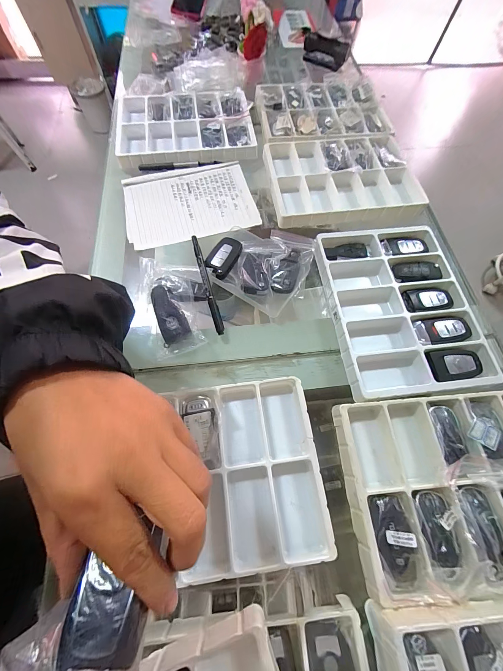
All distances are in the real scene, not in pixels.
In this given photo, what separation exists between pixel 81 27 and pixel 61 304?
2573 mm

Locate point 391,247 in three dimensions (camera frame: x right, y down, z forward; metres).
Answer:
(0.212, -0.133, 0.405)

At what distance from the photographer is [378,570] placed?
0.243 meters

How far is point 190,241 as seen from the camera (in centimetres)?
39.9

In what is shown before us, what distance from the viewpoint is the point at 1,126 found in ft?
5.230

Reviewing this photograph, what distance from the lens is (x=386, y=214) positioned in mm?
426

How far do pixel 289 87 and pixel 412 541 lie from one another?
2.521 feet

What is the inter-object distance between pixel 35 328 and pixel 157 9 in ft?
3.406

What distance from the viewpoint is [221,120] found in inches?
19.21

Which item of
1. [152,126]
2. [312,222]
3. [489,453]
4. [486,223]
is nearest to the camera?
[489,453]

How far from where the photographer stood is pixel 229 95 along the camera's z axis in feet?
1.730

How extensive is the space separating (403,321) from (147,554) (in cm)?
35.3

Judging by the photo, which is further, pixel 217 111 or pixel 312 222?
pixel 217 111

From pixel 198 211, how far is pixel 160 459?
405 millimetres

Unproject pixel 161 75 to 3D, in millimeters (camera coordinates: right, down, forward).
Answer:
(-193, -559, 572)

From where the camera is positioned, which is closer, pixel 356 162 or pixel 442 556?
pixel 442 556

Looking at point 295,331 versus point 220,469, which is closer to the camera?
point 220,469

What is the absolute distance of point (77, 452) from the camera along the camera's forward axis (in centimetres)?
11.4

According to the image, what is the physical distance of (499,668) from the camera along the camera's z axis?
0.205m

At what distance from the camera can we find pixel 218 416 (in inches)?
11.26

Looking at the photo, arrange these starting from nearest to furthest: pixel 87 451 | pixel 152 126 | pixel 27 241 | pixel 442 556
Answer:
pixel 87 451 < pixel 27 241 < pixel 442 556 < pixel 152 126

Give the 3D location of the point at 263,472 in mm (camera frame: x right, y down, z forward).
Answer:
(13, 148, 288)

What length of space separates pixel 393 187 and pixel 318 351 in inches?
13.76
